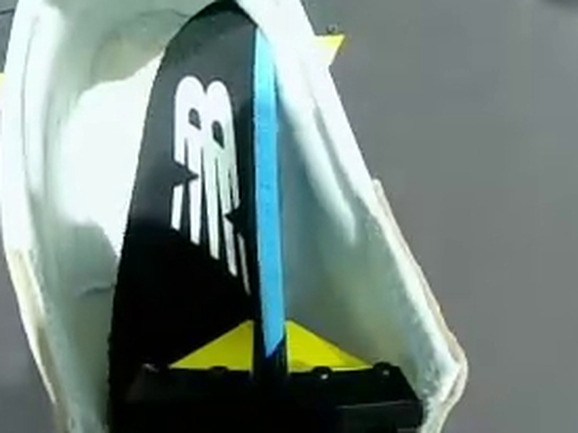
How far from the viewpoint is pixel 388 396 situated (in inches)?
3.32

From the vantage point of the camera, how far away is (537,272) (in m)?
0.207

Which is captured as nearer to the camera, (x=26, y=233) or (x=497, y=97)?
(x=26, y=233)

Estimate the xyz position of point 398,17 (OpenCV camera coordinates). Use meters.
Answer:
(0.057, -0.100, 0.206)

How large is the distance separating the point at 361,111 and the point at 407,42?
1.90 inches

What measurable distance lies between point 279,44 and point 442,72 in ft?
0.461

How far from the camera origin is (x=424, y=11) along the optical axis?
0.687 ft

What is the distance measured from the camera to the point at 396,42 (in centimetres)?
20.3

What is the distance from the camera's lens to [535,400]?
0.199m

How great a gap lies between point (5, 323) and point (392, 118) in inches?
7.68

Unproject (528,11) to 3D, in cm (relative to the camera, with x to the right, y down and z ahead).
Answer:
(15.2, -12.4, 22.7)

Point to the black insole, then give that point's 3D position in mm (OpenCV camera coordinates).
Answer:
(195, 210), at (-24, -1, 115)

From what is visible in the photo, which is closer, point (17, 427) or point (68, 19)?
point (68, 19)

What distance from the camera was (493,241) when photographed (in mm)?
203

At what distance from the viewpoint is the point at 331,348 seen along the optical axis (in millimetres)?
106

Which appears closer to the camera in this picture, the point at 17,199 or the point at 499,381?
the point at 17,199

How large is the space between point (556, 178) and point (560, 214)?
0.020 metres

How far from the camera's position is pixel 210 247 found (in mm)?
116
